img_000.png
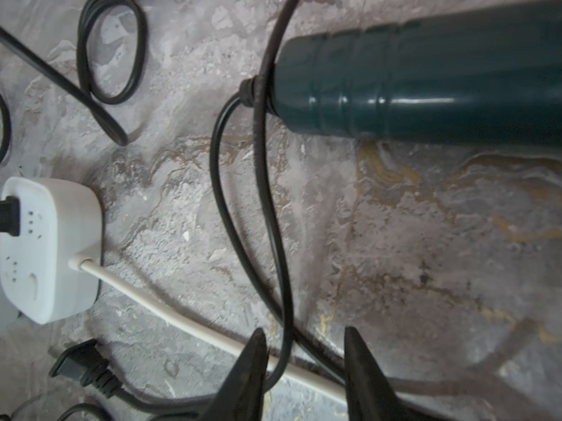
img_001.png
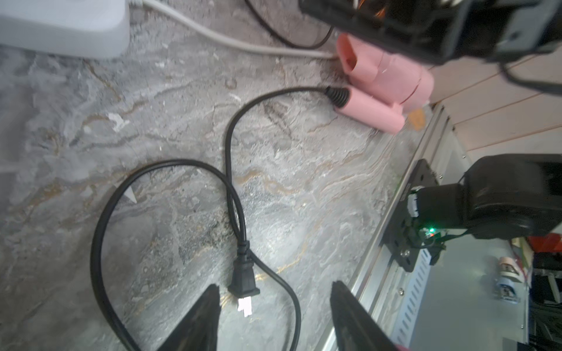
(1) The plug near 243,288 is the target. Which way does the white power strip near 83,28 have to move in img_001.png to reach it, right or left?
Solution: right
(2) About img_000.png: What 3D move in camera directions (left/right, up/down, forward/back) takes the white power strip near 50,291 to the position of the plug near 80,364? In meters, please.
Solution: 0.011 metres right / 0.055 metres down / 0.011 metres forward
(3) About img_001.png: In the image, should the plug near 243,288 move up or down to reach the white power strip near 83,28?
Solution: up
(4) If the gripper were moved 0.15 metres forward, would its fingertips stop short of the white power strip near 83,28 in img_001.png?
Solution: no
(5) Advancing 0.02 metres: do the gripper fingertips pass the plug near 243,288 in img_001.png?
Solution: no
